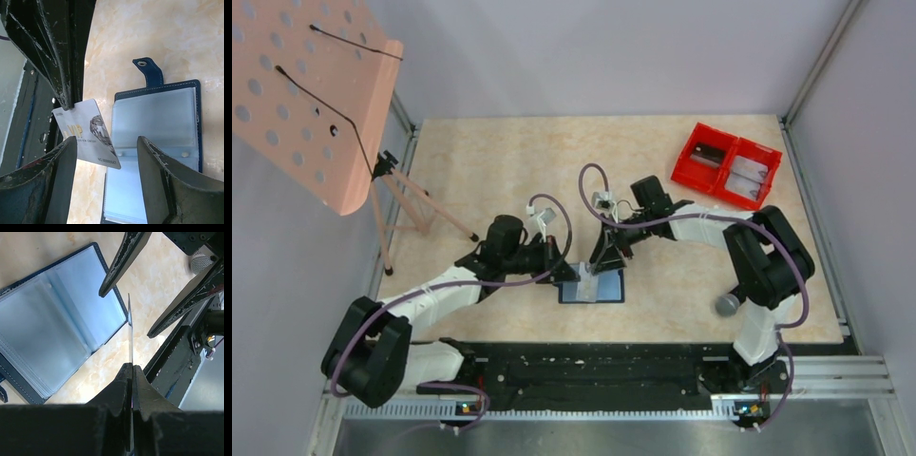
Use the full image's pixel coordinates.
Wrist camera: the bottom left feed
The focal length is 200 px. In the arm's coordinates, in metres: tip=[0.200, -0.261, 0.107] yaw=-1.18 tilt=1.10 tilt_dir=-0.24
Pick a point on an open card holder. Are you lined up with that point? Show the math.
Open card holder: at (37, 330)
Spot straight below the gripper: (66, 359)
Offset right in the picture ≈ -0.030 m
Offset up in the picture ≈ 0.030 m
Picture right, in the arm's axes = (cos(yaw), sin(yaw)) = (cos(-1.18), sin(-1.18)) = (0.381, -0.925)
Picture up, in the arm's axes = (-sin(yaw), cos(yaw)) = (0.925, 0.381)
Move = offset right × picture right + offset up × picture up = -0.030 × (0.381, -0.925) + 0.030 × (0.925, 0.381) = (0.016, 0.039) m
Goal = tip + move = (0.200, -0.261) + (0.016, 0.039) = (0.216, -0.222) m
Distance to move = √(0.016² + 0.039²) = 0.042 m
Lined up (within 0.02 m)? 0.042 ≥ 0.02, so no
